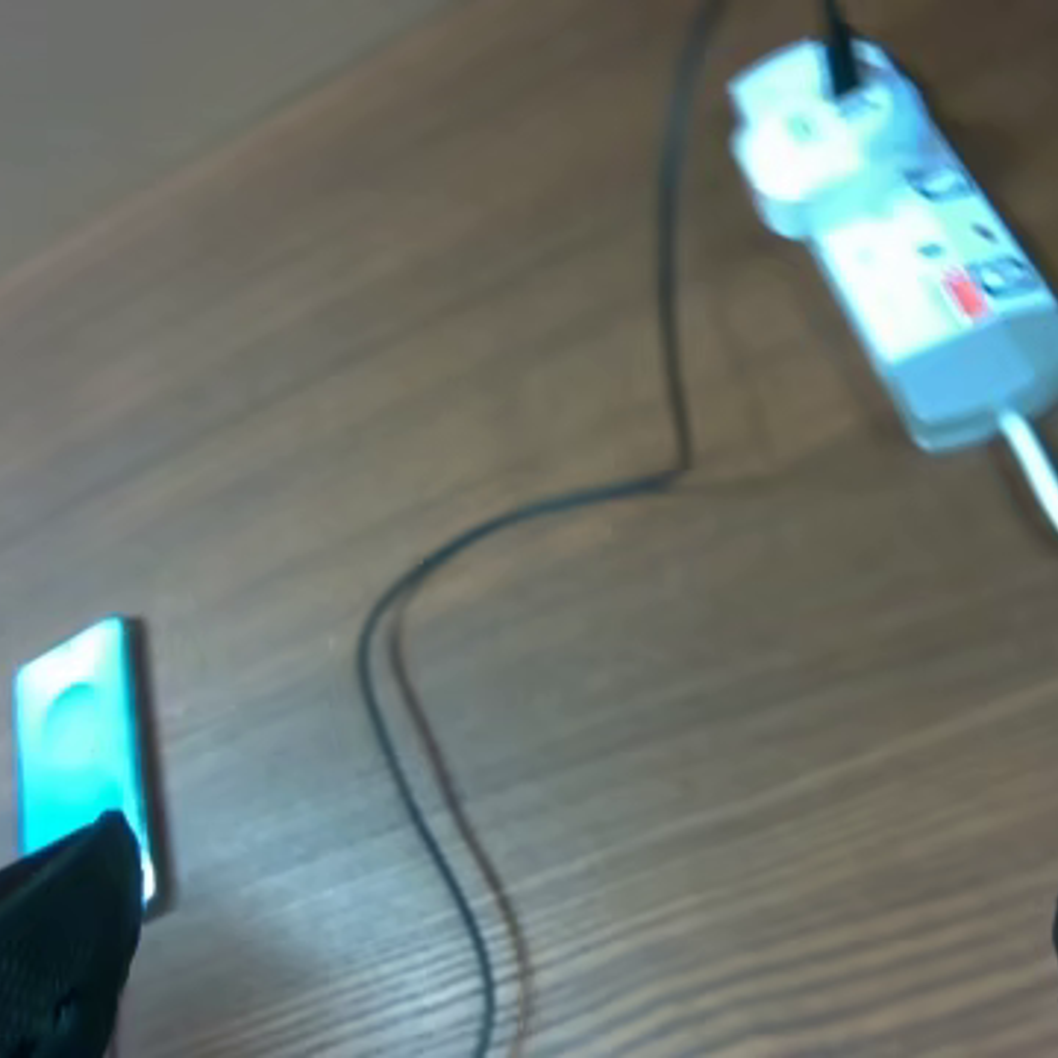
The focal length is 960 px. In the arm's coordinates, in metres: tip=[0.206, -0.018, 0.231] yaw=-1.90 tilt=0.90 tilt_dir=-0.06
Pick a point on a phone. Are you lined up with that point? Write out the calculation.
Phone: at (77, 692)
Spot straight below the gripper: (849, 937)
Error right in the image ≈ -0.351 m
Error up in the image ≈ 0.108 m
Image right, in the arm's axes = (cos(yaw), sin(yaw)) = (cos(-1.90), sin(-1.90)) = (-0.323, -0.946)
Image up, in the arm's axes = (-sin(yaw), cos(yaw)) = (0.946, -0.323)
Move = error right × image right + error up × image up = -0.351 × (-0.323, -0.946) + 0.108 × (0.946, -0.323) = (0.216, 0.297) m
New position = tip + move = (0.206, -0.018) + (0.216, 0.297) = (0.422, 0.279) m
Distance to move = √(0.216² + 0.297²) = 0.367 m
Lined up (within 0.02 m)? 0.367 ≥ 0.02, so no
